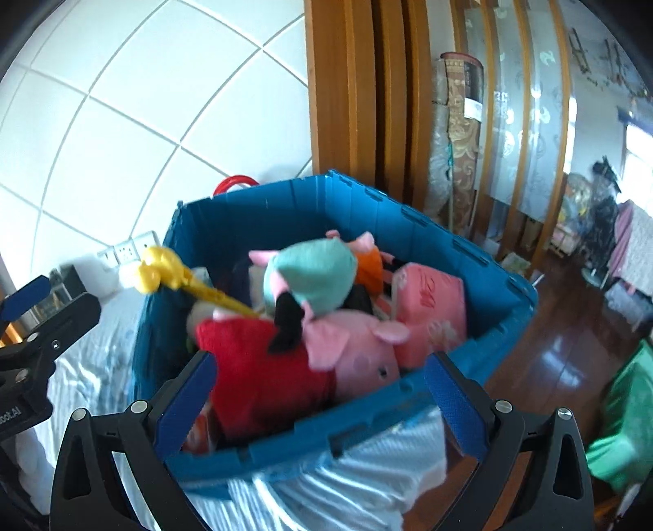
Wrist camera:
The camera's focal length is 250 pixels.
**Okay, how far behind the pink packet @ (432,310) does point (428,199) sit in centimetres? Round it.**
76 cm

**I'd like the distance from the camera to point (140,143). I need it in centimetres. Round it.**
54 cm

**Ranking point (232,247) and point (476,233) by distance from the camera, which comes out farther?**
point (476,233)

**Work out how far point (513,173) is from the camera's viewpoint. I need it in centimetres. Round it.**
92 cm

